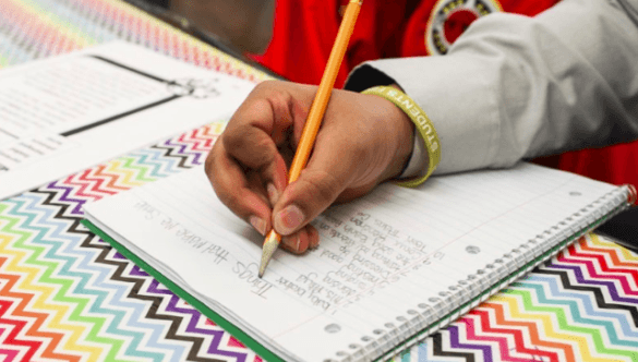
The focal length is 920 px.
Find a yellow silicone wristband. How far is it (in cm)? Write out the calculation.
Location: (420, 127)
Endpoints: (393, 87), (433, 171)
Size in pixels = sqrt((433 - 393)^2 + (171 - 87)^2) = 93 px
Real size: about 5.0 cm
Distance = focal length * real size / size in pixels = 920 * 5.0 / 93 = 49.5 cm
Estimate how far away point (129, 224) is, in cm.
44.9
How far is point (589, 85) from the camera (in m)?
0.54
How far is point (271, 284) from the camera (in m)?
0.41
